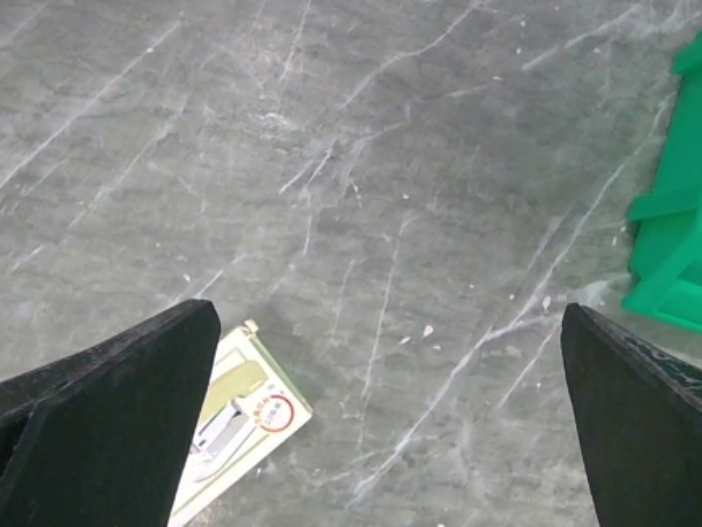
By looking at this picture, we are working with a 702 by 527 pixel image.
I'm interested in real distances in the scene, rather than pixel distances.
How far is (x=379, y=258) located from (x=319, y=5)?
0.14 m

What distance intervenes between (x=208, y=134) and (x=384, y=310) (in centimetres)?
12.9

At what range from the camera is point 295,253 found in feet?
1.09

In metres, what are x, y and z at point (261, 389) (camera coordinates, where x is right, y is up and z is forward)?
(-0.040, -0.057, 0.295)

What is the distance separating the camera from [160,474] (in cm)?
12.9

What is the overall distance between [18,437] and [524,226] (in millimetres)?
291

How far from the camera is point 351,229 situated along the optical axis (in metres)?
0.33

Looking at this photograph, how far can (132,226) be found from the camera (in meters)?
0.33

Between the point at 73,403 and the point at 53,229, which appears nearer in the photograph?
the point at 73,403

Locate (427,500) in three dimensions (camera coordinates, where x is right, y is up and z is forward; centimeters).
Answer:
(4.0, -12.4, 33.1)

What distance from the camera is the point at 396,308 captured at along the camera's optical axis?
0.33m

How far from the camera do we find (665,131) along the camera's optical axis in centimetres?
34.4

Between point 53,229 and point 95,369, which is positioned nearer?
point 95,369

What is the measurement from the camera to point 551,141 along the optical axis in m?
0.34

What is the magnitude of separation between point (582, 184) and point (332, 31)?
0.16 metres

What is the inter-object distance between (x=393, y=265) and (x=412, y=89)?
0.10 m

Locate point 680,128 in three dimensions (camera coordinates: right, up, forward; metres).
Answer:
(0.178, 0.073, 0.322)

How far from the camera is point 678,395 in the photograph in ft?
0.31

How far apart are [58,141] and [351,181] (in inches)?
5.84

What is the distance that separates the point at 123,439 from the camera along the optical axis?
11.2 cm

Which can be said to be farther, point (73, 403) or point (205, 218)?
point (205, 218)
